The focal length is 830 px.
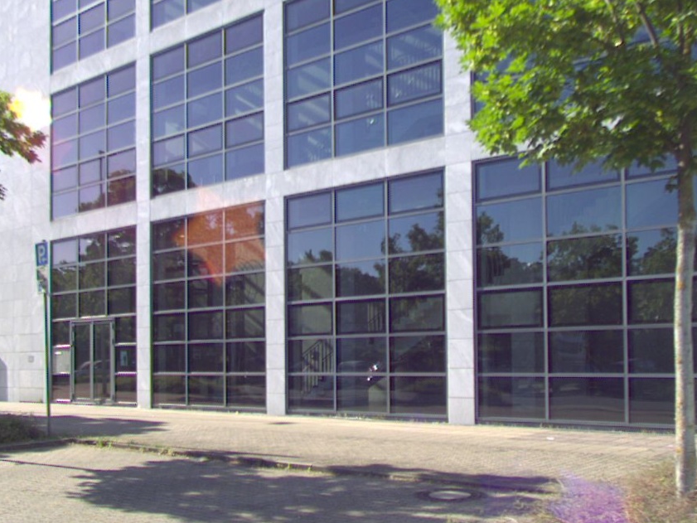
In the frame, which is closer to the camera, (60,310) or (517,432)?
(517,432)

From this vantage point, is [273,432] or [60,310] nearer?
[273,432]

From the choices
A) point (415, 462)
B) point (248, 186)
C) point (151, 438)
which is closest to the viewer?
point (415, 462)

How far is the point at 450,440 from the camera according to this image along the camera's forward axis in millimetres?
14296

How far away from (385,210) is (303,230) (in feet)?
7.84

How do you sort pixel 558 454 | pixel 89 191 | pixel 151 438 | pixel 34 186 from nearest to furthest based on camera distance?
pixel 558 454
pixel 151 438
pixel 89 191
pixel 34 186

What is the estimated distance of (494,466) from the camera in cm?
1085

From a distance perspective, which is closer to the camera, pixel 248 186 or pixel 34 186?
pixel 248 186

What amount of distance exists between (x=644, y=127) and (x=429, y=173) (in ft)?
39.1

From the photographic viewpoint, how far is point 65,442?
1431 centimetres

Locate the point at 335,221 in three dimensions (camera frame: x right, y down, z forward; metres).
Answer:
(-0.33, -0.88, 19.52)

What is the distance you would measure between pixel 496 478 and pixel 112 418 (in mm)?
13961

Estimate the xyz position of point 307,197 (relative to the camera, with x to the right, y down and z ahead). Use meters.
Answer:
(-0.99, -1.46, 20.06)

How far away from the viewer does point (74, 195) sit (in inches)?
1034

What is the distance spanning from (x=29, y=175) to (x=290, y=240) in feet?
40.2

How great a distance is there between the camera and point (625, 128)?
5.97 metres

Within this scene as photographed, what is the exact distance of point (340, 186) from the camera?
19.4 meters

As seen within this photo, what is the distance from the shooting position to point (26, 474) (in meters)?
11.0

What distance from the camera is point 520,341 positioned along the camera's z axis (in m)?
19.4

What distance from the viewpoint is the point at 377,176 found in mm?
18792

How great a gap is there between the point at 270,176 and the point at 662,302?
20.4 m

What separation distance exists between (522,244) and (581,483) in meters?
7.66

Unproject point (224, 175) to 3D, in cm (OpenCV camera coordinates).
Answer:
(-329, -220, 2192)
